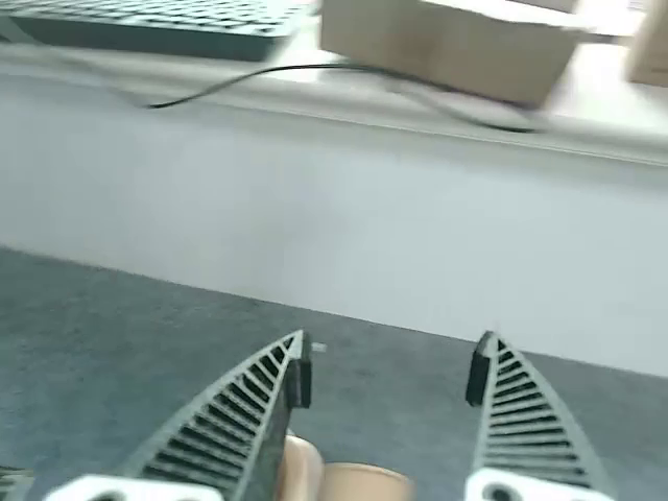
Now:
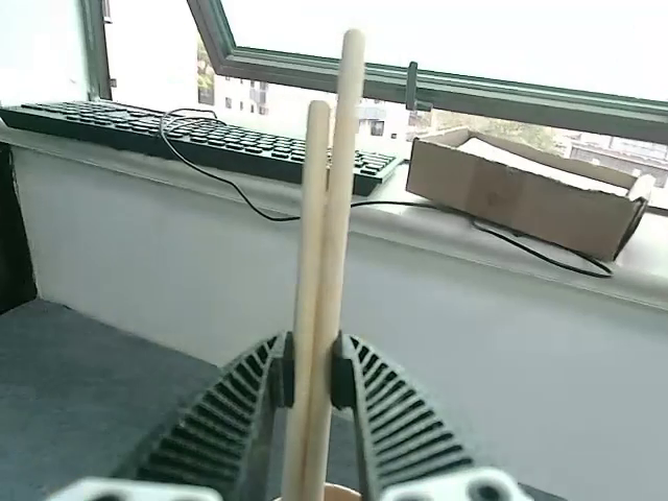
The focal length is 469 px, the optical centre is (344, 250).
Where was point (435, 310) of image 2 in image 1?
[361, 189]
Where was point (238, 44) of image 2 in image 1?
out of view
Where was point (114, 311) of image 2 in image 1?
[14, 233]
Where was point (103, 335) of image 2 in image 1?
[11, 260]
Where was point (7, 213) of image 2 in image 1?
out of view
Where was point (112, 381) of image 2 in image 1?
[28, 309]
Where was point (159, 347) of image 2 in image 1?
[75, 264]
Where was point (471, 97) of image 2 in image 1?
out of view
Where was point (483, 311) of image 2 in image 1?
[412, 183]
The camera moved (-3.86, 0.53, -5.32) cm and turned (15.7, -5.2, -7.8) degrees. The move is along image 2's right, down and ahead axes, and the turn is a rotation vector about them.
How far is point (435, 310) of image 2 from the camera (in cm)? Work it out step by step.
Same point in image 1: (361, 189)
Lens distortion: small
Without the rotation = (361, 189) rotated by (-15.7, 5.2, 7.8) degrees = (404, 324)
Shift in x = 404 − 435 = -31 px
Pixels from centre = 404 − 344 = 60 px
Depth = (focal length × move right − pixels from centre × move ahead) ÷ shift = (469 × (-3.86) − 60 × (-5.32)) ÷ (-31) = (-1810.34 − (-319.2)) ÷ (-31) = -1491.14 ÷ (-31) = 48.1 cm
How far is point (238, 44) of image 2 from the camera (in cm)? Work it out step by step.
Same point in image 1: out of view, so can't triangulate
Depth by eye ≈ 100.3 cm
